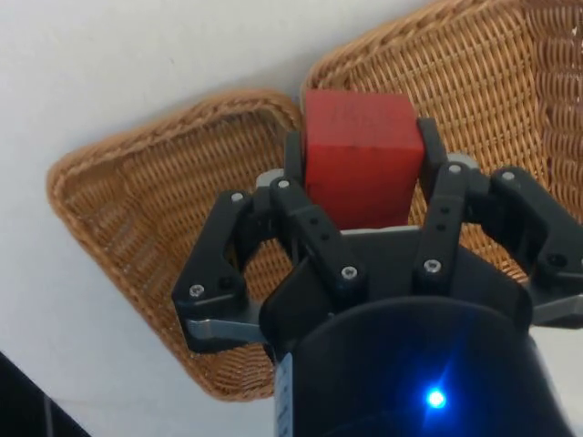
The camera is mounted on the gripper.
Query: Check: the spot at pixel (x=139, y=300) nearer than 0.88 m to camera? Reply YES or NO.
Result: YES
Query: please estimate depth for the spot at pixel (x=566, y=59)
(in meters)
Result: 0.375 m
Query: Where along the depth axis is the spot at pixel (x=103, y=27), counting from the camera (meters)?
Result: 0.393 m
